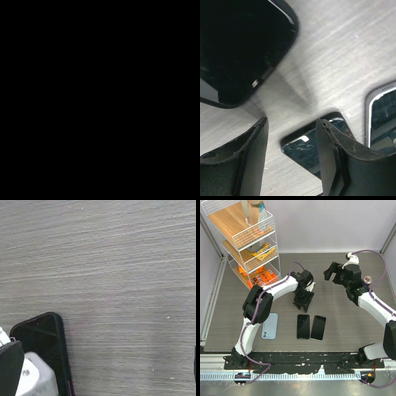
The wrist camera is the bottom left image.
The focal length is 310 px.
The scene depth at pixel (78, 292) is 15 in.
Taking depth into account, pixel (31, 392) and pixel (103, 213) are 10 in apart.
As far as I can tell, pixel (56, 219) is 18 in from the camera.
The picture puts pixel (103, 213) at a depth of 16 in.
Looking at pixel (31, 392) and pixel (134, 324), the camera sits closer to pixel (31, 392).
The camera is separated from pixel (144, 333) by 13 in.
